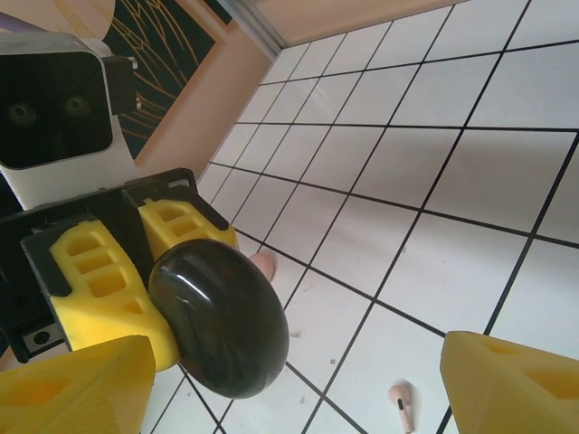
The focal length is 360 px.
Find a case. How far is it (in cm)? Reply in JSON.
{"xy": [222, 316], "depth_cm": 8.8}
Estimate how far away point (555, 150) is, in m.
0.295
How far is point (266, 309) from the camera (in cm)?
9.2
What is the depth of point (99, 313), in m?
0.103
